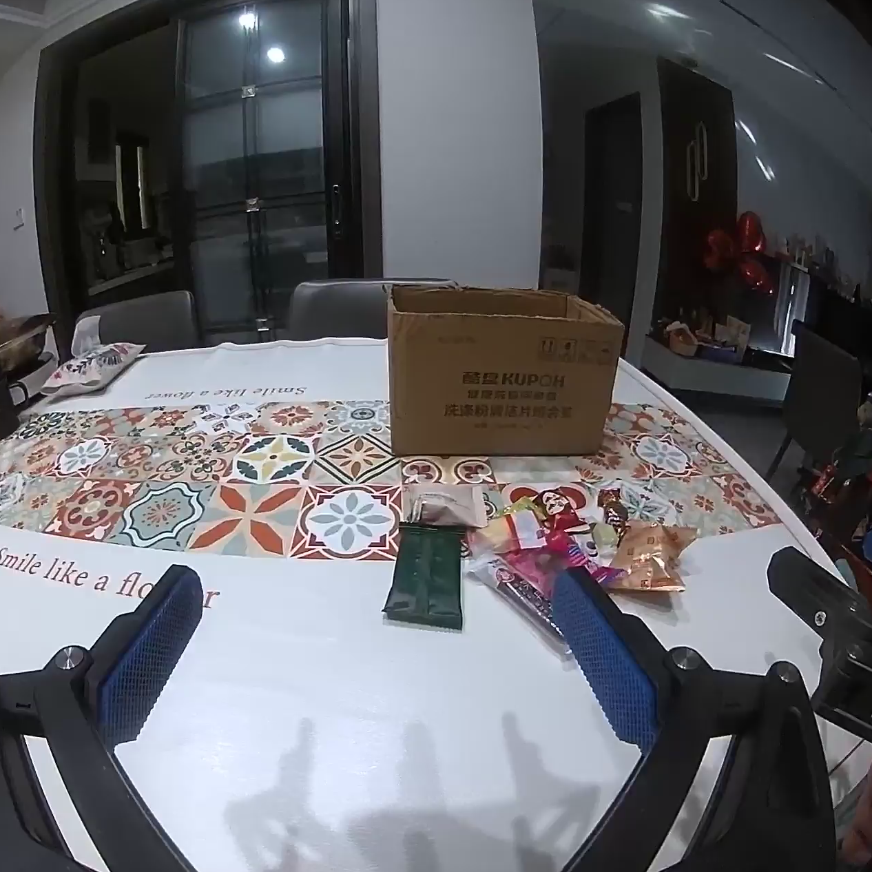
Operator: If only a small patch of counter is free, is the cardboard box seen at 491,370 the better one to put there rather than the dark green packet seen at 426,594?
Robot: no
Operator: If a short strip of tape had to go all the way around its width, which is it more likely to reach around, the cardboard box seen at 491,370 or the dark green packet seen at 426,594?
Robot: the dark green packet
